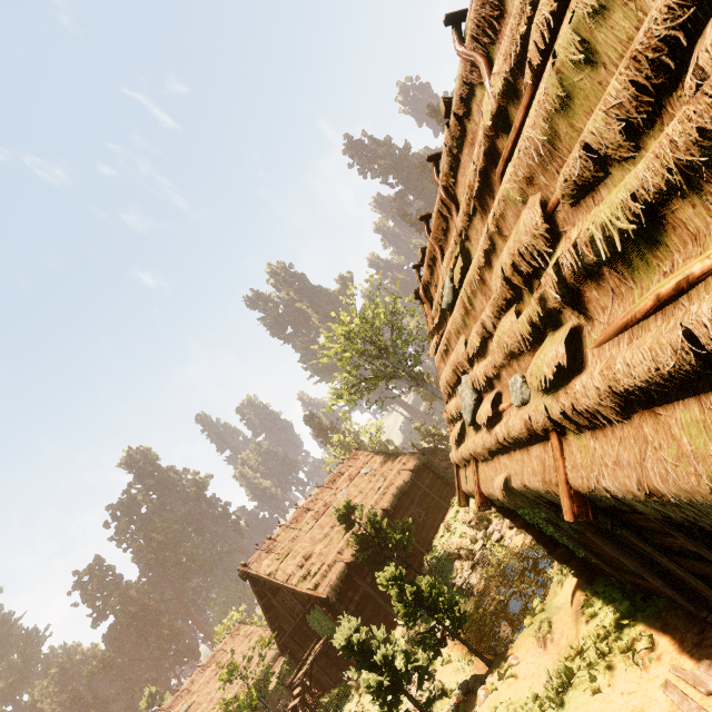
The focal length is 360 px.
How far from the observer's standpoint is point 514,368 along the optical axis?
5230mm

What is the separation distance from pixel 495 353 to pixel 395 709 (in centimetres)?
870

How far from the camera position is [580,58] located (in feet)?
9.20

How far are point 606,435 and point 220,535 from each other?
89.7m

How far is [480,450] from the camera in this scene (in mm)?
6941

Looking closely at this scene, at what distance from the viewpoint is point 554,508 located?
624cm

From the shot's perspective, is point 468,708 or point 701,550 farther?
point 468,708

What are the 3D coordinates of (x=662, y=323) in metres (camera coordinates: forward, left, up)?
(2.44, -2.10, 0.23)

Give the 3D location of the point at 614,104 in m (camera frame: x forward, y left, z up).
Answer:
(2.55, -1.85, 1.81)

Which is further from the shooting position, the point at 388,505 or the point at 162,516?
the point at 162,516

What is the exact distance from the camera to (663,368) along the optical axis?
7.79 ft

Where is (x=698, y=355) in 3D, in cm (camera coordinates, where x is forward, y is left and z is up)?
(228, -219, 0)

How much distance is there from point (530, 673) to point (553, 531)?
3774mm

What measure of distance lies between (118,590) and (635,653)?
256 feet

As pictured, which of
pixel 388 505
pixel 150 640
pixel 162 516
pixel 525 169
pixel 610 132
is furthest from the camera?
pixel 162 516

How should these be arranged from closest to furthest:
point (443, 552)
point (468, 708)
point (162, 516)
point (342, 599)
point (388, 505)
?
point (468, 708) < point (342, 599) < point (443, 552) < point (388, 505) < point (162, 516)

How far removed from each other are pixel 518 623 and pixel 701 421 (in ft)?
42.1

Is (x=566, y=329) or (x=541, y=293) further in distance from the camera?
(x=541, y=293)

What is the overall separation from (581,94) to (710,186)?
1495mm

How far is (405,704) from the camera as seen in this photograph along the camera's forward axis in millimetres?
12281

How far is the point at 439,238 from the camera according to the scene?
26.7 ft

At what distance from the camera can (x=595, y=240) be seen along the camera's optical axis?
9.75 feet

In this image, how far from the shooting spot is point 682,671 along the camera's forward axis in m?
5.29
